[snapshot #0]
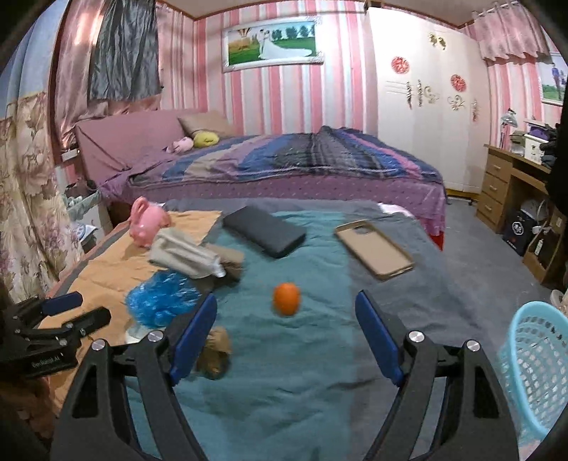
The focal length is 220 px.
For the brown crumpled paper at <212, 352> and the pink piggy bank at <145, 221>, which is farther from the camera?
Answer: pink piggy bank
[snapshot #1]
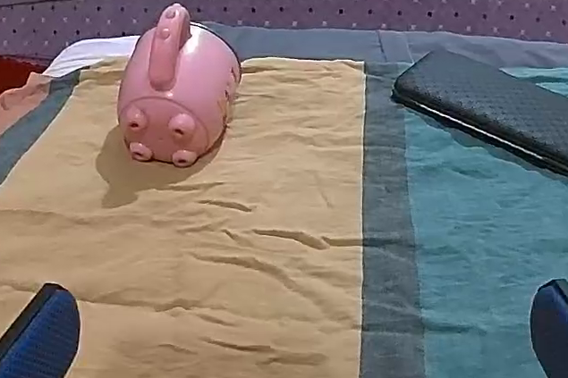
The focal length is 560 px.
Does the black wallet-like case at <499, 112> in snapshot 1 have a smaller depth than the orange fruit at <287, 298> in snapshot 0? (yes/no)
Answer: No.
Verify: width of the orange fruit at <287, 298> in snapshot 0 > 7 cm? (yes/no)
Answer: No.
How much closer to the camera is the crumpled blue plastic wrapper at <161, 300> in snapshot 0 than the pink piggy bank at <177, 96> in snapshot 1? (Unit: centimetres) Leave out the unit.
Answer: 13.6
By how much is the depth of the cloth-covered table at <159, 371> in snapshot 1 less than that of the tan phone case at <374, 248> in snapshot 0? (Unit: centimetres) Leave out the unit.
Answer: 11.7
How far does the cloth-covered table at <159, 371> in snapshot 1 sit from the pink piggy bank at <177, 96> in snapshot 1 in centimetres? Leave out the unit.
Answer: 16.5
